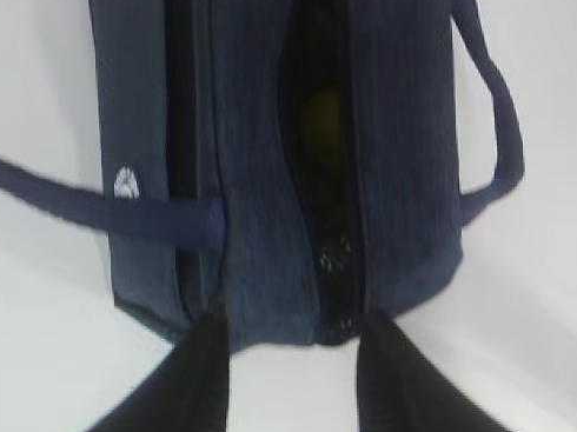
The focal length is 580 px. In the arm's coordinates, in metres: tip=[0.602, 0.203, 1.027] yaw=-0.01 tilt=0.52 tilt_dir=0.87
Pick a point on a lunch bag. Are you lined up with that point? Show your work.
Lunch bag: pixel (262, 113)
Where the gripper would land: (179, 288)
Offset right in the picture ≈ 0.022 m
Offset up in the picture ≈ 0.071 m
Picture right, in the arm's axes = (cos(yaw), sin(yaw)) = (cos(-0.01), sin(-0.01)) = (1.000, -0.010)
Picture up, in the arm's axes = (-sin(yaw), cos(yaw)) = (0.010, 1.000)
Move = offset right × picture right + offset up × picture up = 0.022 × (1.000, -0.010) + 0.071 × (0.010, 1.000) = (0.023, 0.071) m
Goal = tip + move = (0.602, 0.203) + (0.023, 0.071) = (0.625, 0.274) m
Length of the move = √(0.023² + 0.071²) = 0.075 m
Lined up (within 0.02 m)? 0.075 ≥ 0.02, so no
